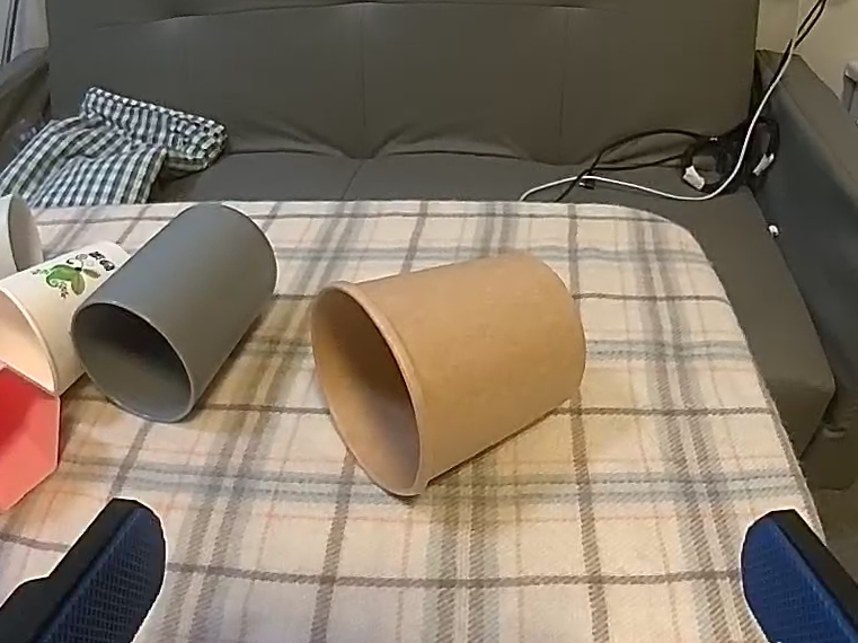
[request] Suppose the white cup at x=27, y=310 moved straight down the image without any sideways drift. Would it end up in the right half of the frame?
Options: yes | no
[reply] no
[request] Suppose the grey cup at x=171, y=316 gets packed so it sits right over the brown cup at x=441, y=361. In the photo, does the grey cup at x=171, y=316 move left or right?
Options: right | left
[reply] right
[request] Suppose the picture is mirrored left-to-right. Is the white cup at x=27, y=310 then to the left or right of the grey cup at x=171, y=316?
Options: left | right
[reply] right
